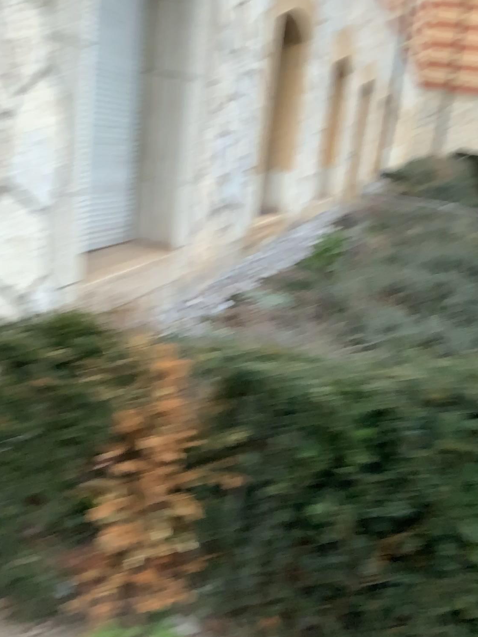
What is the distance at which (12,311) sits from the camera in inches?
108

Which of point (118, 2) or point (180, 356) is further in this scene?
point (118, 2)

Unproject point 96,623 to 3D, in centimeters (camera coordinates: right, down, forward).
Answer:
(-38, 81, 181)

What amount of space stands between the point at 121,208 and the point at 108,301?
927 mm

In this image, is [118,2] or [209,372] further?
[118,2]

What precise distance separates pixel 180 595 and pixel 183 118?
3.37 metres

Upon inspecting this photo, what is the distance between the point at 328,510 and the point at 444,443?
0.32 m

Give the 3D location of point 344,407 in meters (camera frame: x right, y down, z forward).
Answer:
(0.24, 0.20, 1.53)

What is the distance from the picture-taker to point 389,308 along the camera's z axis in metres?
4.16

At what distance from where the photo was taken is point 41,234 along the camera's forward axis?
114 inches

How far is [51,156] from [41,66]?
356 millimetres

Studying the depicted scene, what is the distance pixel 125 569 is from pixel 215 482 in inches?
12.9

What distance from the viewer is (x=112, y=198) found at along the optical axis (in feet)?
13.1

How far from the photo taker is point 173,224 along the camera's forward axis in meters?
4.64

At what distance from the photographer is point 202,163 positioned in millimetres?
4597

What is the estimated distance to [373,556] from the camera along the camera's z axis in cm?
167

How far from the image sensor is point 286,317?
153 inches

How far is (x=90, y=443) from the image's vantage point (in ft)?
5.33

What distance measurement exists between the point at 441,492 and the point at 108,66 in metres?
2.61

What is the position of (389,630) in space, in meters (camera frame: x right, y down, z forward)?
(0.40, 0.83, 1.78)
